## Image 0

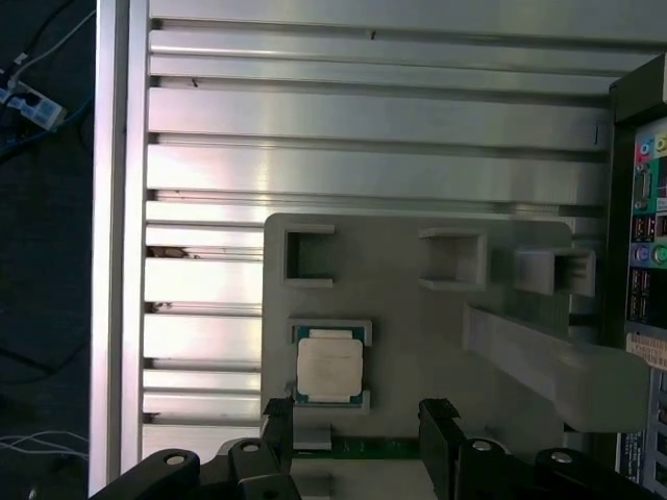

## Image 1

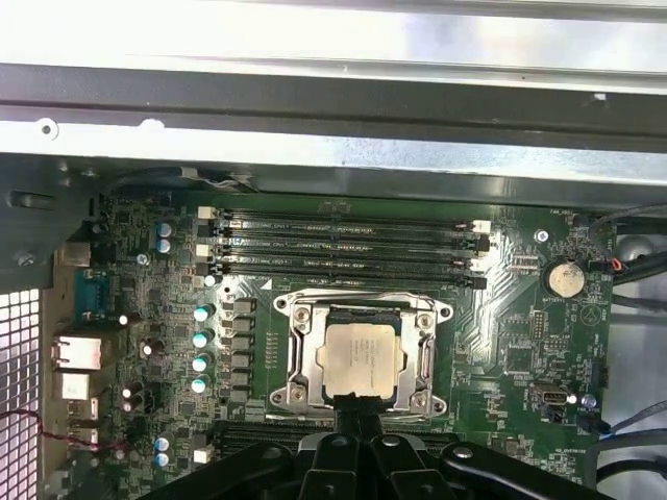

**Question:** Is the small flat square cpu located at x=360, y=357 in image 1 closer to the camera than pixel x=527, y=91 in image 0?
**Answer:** yep

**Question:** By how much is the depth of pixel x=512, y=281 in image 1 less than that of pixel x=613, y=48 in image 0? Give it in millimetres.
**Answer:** 48 millimetres

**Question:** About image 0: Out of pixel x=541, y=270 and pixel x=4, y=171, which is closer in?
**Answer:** pixel x=541, y=270

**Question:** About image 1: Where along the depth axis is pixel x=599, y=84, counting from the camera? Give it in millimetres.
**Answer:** 86 millimetres

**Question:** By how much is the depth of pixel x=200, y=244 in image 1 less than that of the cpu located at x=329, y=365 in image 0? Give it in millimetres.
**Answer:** 43 millimetres

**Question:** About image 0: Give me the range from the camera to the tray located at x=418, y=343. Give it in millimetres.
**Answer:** 287 millimetres

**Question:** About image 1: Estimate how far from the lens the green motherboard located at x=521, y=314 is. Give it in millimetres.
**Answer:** 242 millimetres

